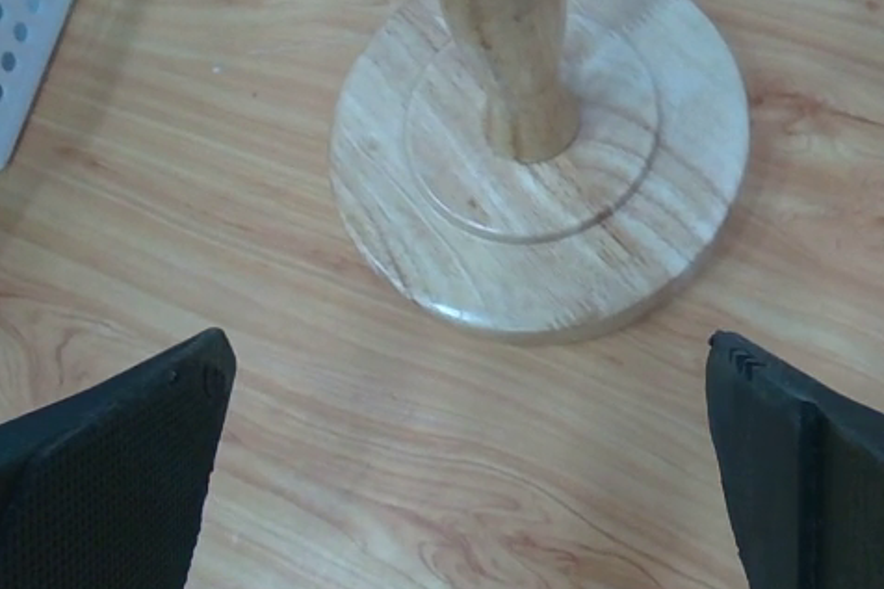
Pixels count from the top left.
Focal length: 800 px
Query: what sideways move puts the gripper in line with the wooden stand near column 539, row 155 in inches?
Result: The side offset from the fingertips to the wooden stand near column 539, row 155 works out to 0.7 inches to the right.
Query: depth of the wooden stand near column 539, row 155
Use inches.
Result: Measured from the camera, the wooden stand near column 539, row 155 is 10.9 inches away.
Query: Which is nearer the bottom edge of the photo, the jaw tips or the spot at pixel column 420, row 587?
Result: The spot at pixel column 420, row 587 is nearer the bottom of the photo than the jaw tips.
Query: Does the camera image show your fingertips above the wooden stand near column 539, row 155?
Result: No.
